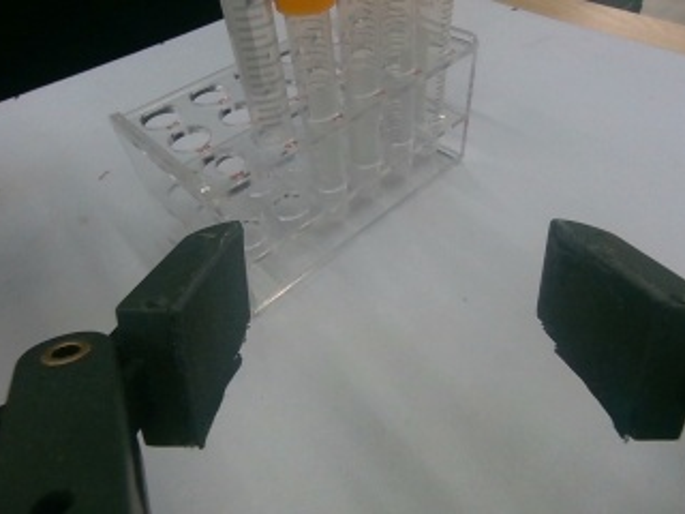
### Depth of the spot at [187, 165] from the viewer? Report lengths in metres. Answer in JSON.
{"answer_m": 0.178}

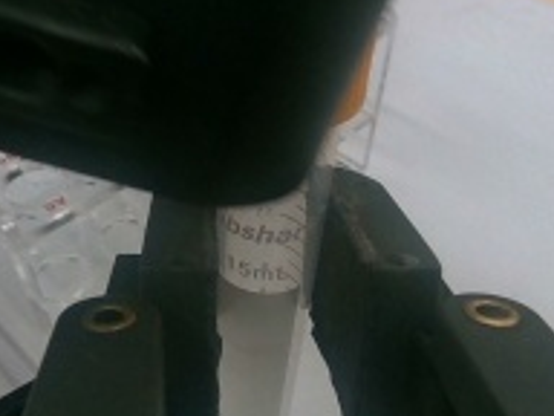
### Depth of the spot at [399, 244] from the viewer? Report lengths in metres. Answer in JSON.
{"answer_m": 0.081}

